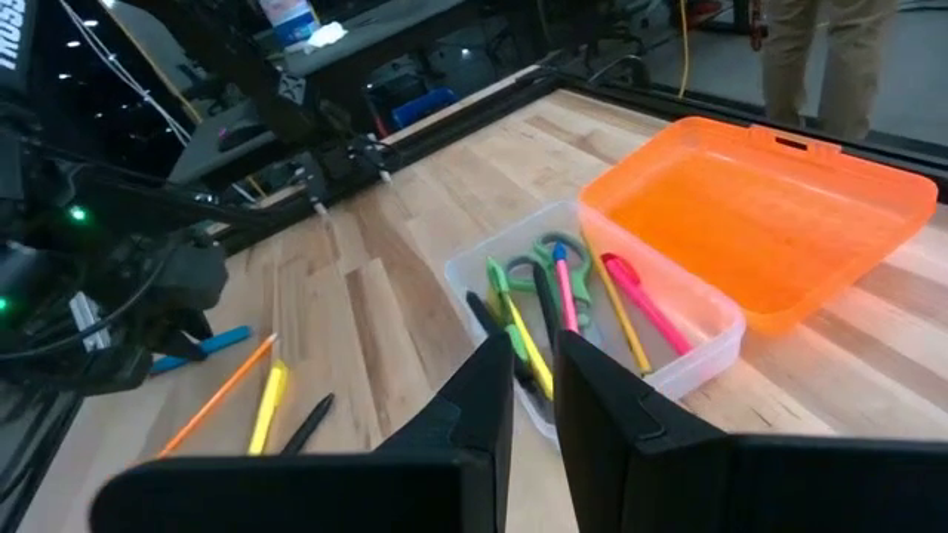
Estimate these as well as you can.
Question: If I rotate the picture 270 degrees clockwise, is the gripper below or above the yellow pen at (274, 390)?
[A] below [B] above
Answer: B

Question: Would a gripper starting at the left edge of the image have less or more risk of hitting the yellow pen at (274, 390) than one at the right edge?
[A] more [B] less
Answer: A

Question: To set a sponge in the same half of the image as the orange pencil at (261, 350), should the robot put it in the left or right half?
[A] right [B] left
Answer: B

